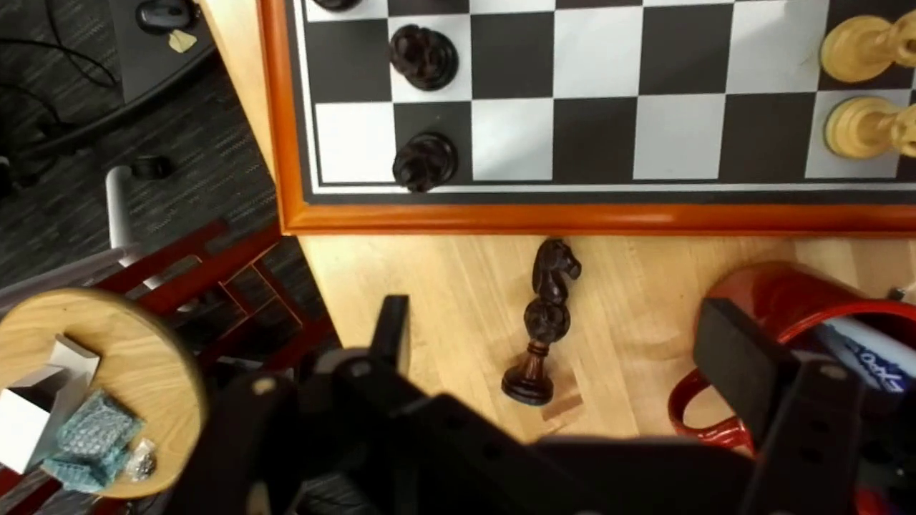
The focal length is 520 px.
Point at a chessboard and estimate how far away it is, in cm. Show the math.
Location: (627, 113)
Edges: (270, 117), (829, 117)
Size in pixels = 829 - 270 = 559 px
Physical size ≈ 27.3 cm
Distance = focal length × physical size / size in pixels = 520 × 27.3 / 559 = 25.4 cm
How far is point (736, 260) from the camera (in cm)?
28.4
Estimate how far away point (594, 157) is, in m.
0.259
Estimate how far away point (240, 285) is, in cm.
135.0
